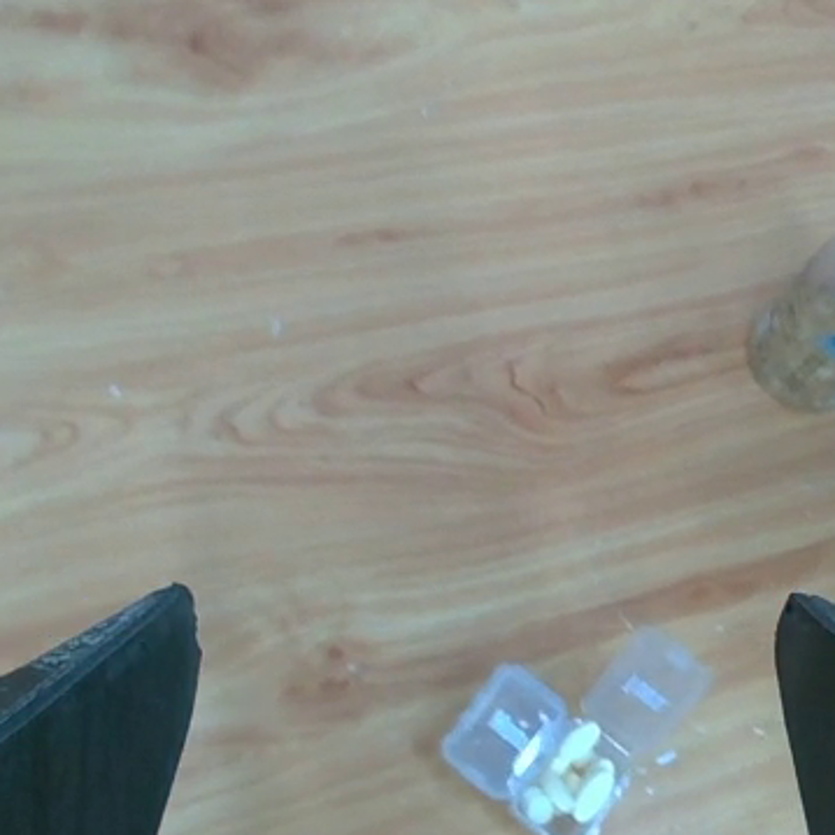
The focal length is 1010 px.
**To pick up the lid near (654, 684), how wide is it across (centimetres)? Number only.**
4.0

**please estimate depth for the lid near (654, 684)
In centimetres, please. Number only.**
33.6

